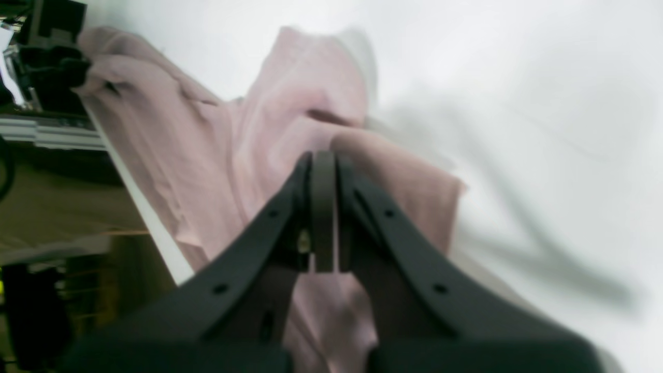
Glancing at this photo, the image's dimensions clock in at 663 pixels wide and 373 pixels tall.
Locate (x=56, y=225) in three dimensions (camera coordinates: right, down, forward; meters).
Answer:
(-0.743, 0.104, 0.754)

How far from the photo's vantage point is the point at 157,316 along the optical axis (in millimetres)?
53

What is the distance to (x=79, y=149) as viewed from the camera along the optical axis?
2.638 feet

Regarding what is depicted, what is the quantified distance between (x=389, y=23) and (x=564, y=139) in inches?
3.97

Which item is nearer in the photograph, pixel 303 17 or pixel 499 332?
pixel 499 332

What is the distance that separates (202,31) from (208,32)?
0.012 m

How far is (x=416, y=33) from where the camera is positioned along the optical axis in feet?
0.472

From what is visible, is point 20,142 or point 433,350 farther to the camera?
point 20,142

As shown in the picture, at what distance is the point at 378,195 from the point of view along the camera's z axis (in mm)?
93

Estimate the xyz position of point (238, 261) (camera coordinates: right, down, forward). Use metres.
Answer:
(-0.022, 0.018, 0.067)

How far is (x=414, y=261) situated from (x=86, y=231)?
3.421 feet

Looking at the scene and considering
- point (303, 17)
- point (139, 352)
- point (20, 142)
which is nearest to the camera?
point (139, 352)

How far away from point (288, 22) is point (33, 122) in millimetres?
899

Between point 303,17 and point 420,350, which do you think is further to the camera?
point 303,17

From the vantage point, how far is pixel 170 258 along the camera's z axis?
290 mm

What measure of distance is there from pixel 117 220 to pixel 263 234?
1002 mm

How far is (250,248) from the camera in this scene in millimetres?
72

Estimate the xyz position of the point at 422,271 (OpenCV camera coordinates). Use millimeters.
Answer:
(20, 19, 64)

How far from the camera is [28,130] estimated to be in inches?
27.89

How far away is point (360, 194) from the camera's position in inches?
3.69

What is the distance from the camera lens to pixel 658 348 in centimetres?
9.6

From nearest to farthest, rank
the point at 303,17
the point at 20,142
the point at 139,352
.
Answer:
1. the point at 139,352
2. the point at 303,17
3. the point at 20,142

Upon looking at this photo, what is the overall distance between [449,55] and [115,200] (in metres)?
1.002
